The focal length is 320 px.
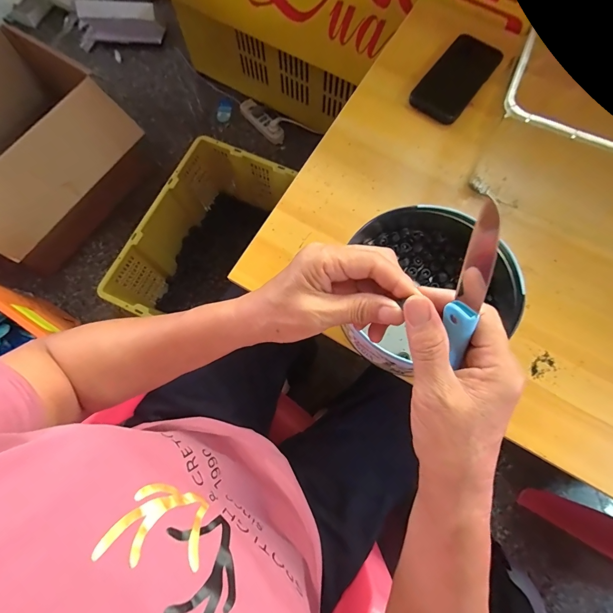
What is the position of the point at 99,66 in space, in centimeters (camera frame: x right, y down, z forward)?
(-75.8, -87.8, 118.4)

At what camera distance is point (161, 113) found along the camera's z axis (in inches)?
45.09

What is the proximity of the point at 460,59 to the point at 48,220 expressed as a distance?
0.92 metres

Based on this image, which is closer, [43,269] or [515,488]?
[515,488]

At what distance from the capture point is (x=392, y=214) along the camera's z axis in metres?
0.42

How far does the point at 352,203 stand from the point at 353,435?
0.34 m

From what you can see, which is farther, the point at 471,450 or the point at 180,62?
the point at 180,62

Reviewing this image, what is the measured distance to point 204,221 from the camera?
94.0cm

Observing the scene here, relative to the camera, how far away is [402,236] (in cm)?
41.8

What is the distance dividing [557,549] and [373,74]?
111.9cm

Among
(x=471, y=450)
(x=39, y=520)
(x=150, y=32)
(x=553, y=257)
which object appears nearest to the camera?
(x=39, y=520)

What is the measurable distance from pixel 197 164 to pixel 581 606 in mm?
1424

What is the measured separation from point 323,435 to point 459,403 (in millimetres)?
351

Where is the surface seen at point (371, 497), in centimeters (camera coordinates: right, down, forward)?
(8.6, 25.4, 43.0)

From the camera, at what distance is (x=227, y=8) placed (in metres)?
1.06

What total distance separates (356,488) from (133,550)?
33.4 cm

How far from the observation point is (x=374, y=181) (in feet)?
1.52

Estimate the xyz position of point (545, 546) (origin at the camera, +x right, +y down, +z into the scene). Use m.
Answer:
(0.585, 0.588, 0.793)

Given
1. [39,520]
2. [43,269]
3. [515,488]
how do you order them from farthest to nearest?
[43,269] → [515,488] → [39,520]

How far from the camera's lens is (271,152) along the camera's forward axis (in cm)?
110.7

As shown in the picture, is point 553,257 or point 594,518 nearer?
point 553,257

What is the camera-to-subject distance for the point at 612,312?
16.03 inches

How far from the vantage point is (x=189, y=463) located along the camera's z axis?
251 mm
